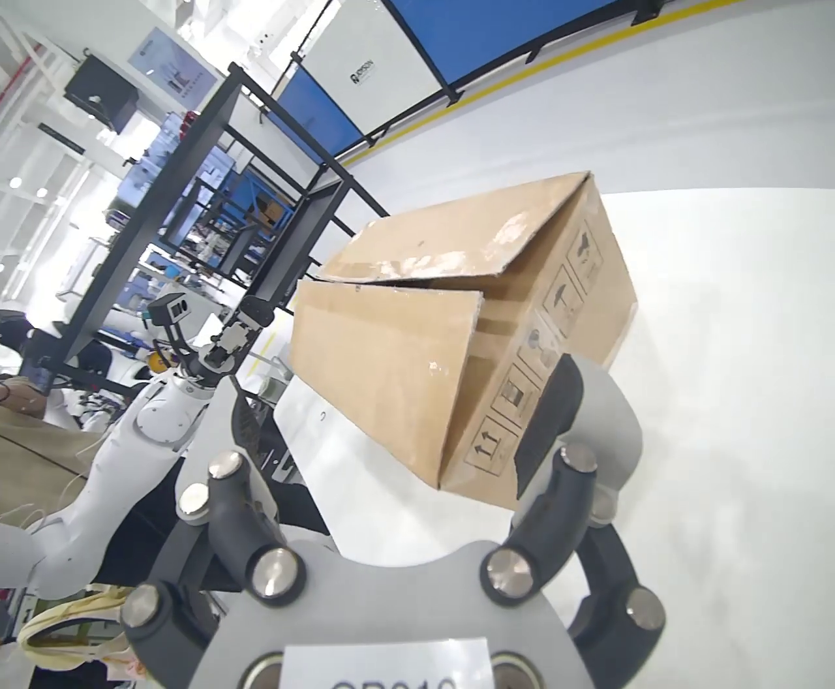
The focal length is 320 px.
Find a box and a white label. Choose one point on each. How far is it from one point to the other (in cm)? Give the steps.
Box: pixel (436, 331), depth ≈ 21.3 cm
White label: pixel (453, 663), depth ≈ 4.6 cm
Gap across the image ≈ 5.7 cm
Depth gap = 21.3 - 4.6 = 16.7 cm
Distance = sqrt(gap across the image^2 + depth gap^2) = sqrt(5.7^2 + 16.7^2) = 17.6 cm
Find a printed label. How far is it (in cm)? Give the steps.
Pixel: (491, 448)
Edges: (481, 469), (503, 427)
Apparent size = sqrt((503 - 481)^2 + (469 - 427)^2) = 47 px
Actual size ≈ 3.2 cm
Depth = focal length * actual size / apparent size = 320 * 3.2 / 47 = 21.8 cm
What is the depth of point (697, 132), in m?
1.04
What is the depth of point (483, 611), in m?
0.05
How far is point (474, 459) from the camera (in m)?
0.21
